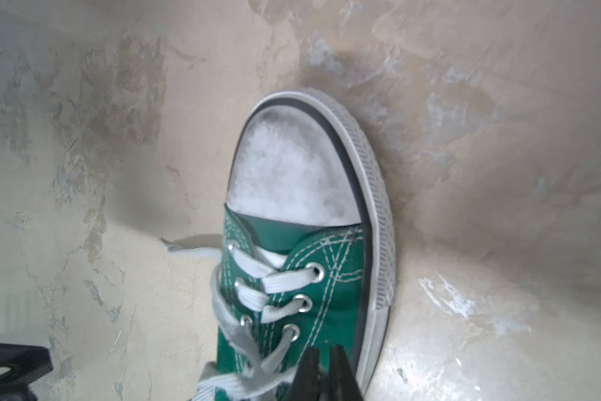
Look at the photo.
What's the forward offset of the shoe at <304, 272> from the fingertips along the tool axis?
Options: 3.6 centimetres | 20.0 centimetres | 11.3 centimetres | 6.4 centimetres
3.6 centimetres

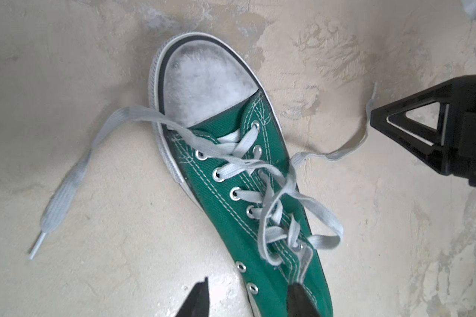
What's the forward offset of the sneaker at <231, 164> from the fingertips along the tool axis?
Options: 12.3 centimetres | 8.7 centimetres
8.7 centimetres

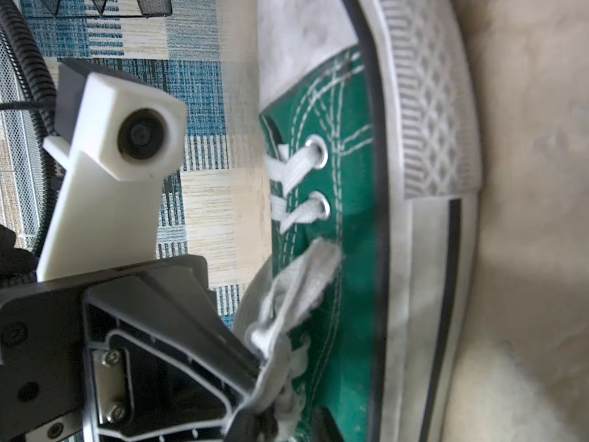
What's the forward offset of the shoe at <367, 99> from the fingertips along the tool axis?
2.6 centimetres

